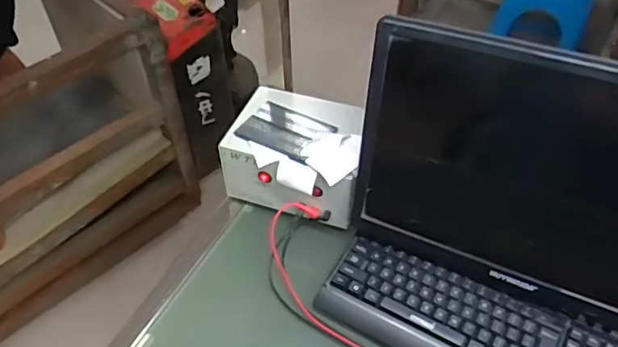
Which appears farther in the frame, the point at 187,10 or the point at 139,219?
the point at 139,219

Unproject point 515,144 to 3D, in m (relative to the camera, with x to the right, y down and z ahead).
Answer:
(0.457, -0.060, 1.214)

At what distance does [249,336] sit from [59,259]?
89.9 centimetres

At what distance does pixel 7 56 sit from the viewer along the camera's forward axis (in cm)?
166.7

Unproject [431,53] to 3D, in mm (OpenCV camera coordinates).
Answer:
(318, -310, 1434)

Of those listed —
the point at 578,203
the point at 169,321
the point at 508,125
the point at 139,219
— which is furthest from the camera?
the point at 139,219

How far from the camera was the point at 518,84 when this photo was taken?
117.4 cm

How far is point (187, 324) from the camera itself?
71.8 cm

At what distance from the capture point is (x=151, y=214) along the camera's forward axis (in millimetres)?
1623

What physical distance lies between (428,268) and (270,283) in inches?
8.61

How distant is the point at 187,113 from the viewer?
4.967ft

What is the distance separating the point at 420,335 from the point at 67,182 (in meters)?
0.995

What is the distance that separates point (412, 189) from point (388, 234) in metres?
0.857

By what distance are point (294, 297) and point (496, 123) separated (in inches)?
30.19

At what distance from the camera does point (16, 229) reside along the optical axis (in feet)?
4.340

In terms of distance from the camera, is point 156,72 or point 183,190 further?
point 183,190

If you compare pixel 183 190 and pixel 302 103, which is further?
pixel 183 190

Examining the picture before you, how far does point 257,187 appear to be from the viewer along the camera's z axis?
0.800 meters

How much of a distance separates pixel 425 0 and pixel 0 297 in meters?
2.054

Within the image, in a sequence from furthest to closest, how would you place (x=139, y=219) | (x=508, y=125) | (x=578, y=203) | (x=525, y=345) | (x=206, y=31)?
(x=139, y=219), (x=206, y=31), (x=508, y=125), (x=578, y=203), (x=525, y=345)

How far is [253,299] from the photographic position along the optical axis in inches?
28.86

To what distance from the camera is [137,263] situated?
60.74 inches

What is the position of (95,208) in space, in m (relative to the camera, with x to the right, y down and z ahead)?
(-0.585, 0.096, 1.416)
